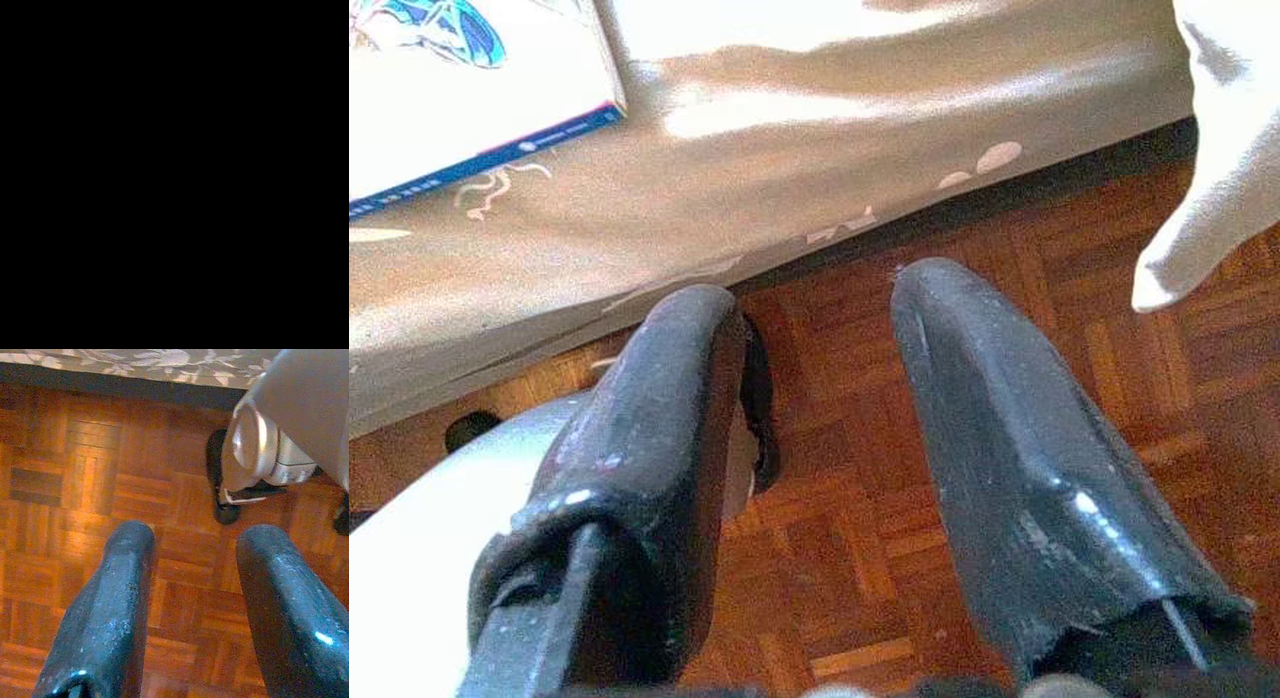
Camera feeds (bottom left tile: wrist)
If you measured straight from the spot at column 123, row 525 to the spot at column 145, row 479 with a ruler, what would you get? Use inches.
22.5
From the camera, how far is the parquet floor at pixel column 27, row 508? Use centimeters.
69.6
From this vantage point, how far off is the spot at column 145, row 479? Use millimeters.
658
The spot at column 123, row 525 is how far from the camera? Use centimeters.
9.7
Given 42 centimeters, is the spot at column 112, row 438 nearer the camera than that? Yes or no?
no
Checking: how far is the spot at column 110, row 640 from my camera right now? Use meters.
0.055
